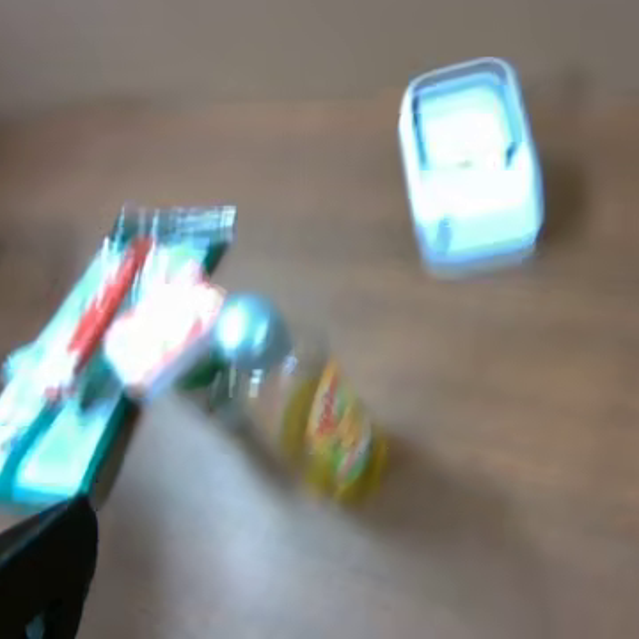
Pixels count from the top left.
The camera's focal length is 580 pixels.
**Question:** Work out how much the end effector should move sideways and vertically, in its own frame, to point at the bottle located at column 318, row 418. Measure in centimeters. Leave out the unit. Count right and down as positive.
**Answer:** -2.9, 9.4

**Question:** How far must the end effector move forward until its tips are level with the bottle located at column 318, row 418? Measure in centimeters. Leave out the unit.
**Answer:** 16.9

